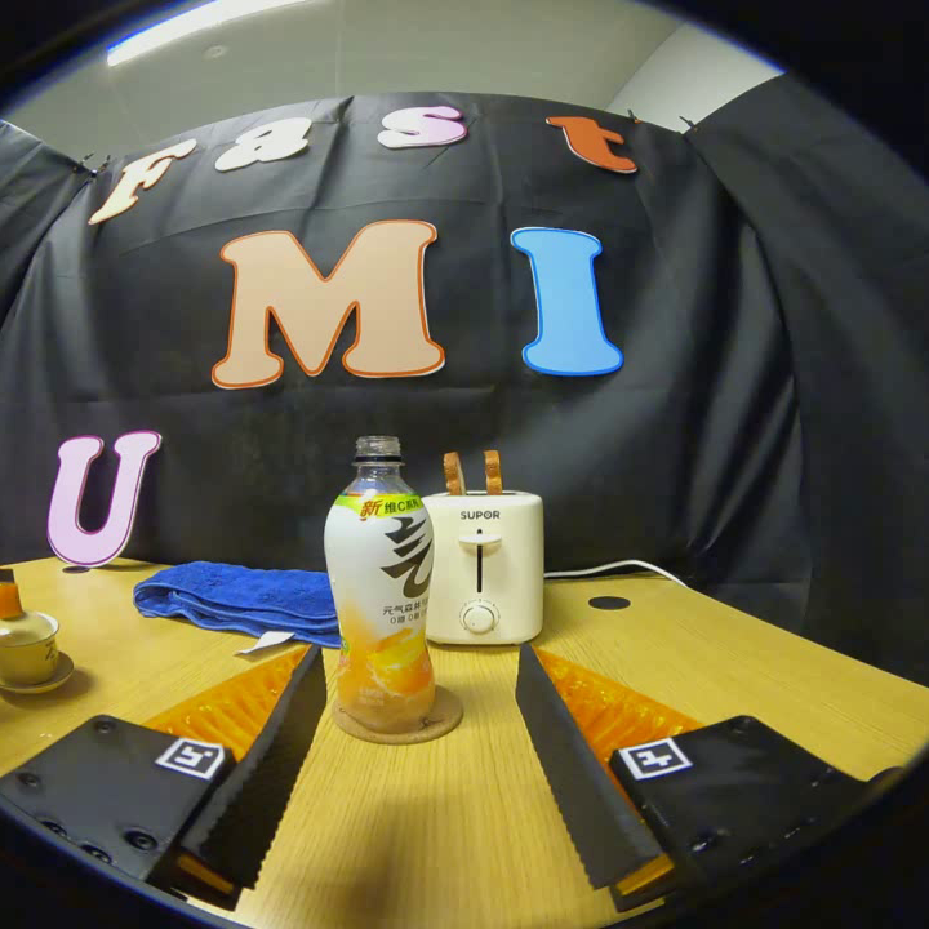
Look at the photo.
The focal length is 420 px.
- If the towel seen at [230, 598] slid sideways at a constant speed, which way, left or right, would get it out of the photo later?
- right
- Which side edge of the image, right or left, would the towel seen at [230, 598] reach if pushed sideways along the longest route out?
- right
